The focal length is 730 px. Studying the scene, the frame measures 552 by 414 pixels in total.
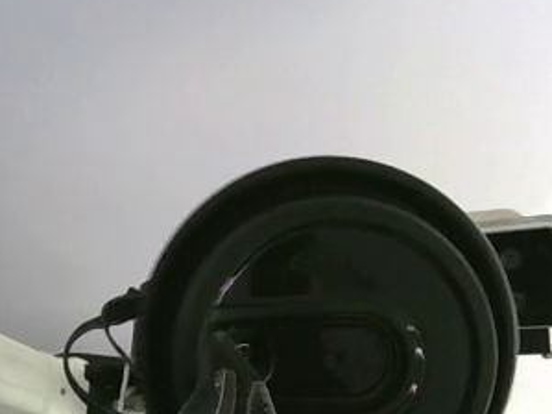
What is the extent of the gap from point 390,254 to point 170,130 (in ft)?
1.946

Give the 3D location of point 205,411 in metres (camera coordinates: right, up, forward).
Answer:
(-0.011, -0.033, 0.116)

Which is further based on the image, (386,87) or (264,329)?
(386,87)

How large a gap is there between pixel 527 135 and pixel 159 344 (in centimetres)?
72.0

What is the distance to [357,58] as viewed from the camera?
2.444 ft

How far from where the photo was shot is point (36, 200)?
716 millimetres

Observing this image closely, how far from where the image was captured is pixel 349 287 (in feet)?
0.501

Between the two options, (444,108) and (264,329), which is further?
(444,108)

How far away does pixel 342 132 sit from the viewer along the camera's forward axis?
0.764 metres

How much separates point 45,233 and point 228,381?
2.077ft

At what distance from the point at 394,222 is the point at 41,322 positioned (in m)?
0.672

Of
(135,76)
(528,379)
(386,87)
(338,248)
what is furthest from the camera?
(528,379)

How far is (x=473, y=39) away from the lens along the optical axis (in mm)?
765

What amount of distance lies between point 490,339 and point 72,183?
61.9cm

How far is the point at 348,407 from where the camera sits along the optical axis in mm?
156

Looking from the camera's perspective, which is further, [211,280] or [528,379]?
[528,379]

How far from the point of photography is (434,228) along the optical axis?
0.499 ft

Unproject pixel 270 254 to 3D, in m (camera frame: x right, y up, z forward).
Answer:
(-0.001, -0.010, 0.155)

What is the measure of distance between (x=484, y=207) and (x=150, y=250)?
1.221 feet

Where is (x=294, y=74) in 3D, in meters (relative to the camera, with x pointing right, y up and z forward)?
(0.018, 0.127, 0.736)

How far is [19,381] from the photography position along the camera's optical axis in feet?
1.614

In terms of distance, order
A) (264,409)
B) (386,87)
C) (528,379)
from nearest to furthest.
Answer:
1. (264,409)
2. (386,87)
3. (528,379)

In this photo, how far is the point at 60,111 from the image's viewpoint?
0.698m
